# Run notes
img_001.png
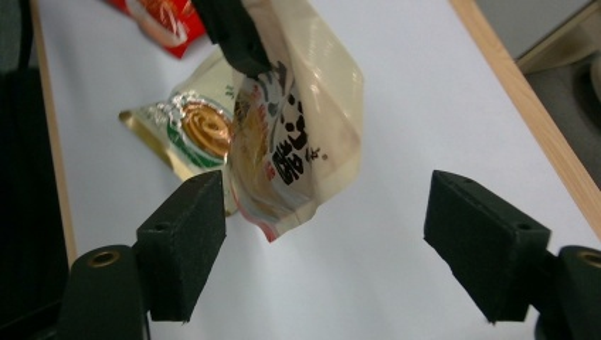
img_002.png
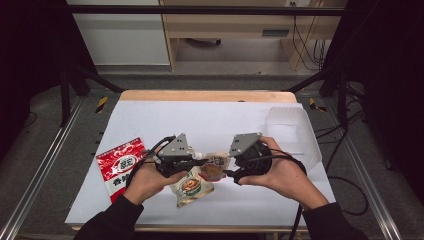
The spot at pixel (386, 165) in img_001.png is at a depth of 12.3 inches.
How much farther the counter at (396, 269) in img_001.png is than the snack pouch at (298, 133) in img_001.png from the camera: 7.1 inches.
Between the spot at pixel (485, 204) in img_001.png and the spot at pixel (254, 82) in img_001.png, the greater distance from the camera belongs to the spot at pixel (254, 82) in img_001.png.
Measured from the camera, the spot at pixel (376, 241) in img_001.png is 10.9 inches away.
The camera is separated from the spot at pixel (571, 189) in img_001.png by 15.6 inches.
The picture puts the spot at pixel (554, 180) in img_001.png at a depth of 14.4 inches.
